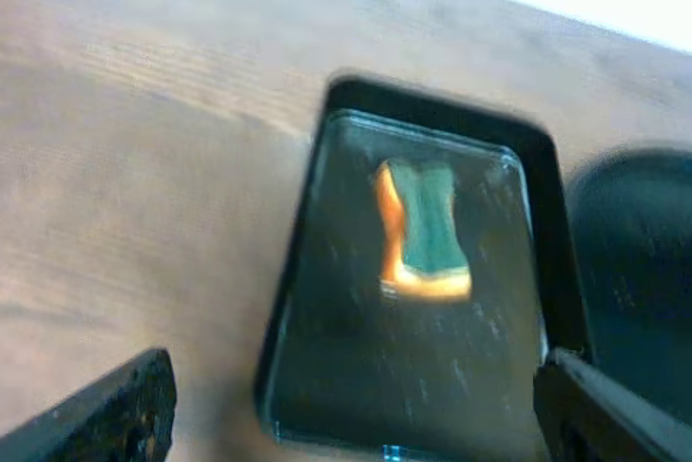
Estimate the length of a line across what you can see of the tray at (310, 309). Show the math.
True size ≈ 19.1 cm
Edges: (290, 250), (585, 323)
Size in pixels = √((585 − 290)² + (323 − 250)²) = 304 px
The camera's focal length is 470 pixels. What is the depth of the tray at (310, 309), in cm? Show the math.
Distance = focal length × true size ÷ size in pixels = 470 × 19.1 ÷ 304 = 29.5 cm
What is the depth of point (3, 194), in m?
0.288
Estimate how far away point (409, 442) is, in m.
0.254
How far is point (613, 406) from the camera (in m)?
0.070
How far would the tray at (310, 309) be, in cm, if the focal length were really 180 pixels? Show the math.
Distance = focal length × true size ÷ size in pixels = 180 × 19.1 ÷ 304 = 11.3 cm
